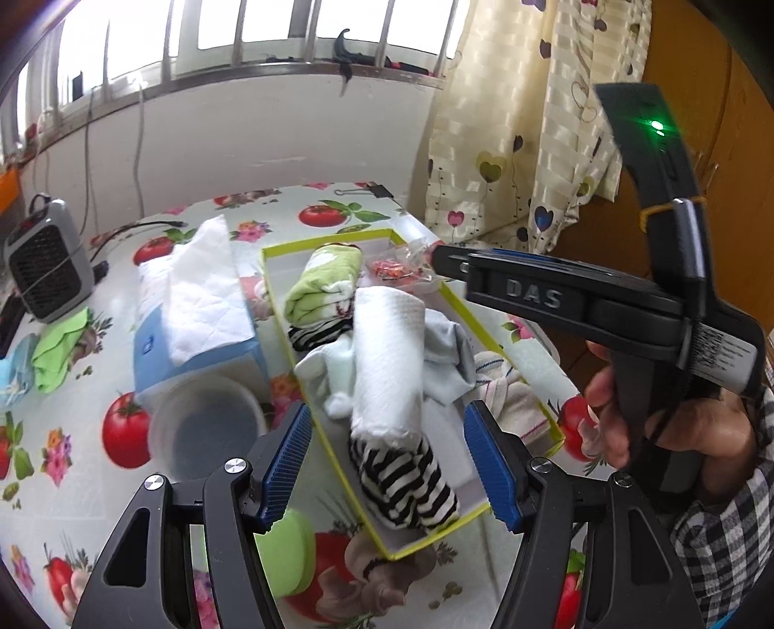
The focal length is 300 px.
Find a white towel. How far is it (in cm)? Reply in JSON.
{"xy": [388, 315], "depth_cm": 18.5}
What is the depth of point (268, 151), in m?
0.48
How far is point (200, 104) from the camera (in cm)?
34.1
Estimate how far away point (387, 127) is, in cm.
52.7
